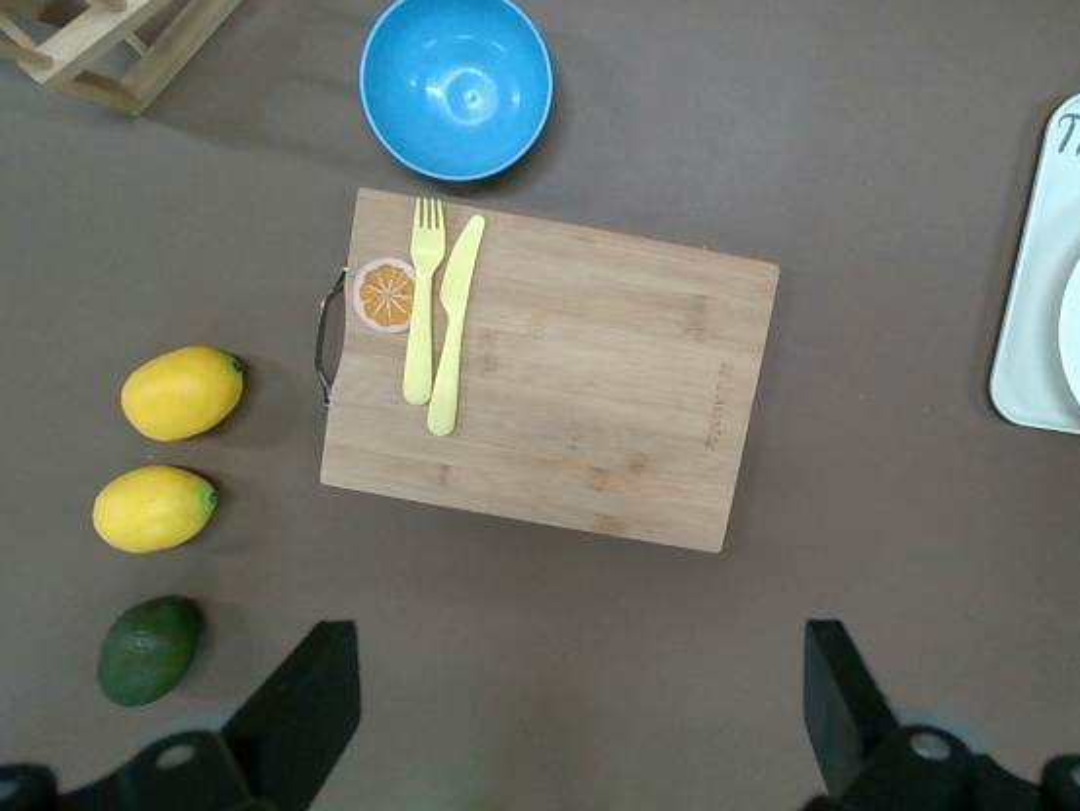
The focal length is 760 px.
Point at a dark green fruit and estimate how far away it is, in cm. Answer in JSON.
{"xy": [149, 645], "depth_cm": 58.1}
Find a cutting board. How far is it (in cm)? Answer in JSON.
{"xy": [614, 346], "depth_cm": 59.3}
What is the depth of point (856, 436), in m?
0.62
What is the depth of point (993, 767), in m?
0.11
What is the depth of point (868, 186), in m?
0.59
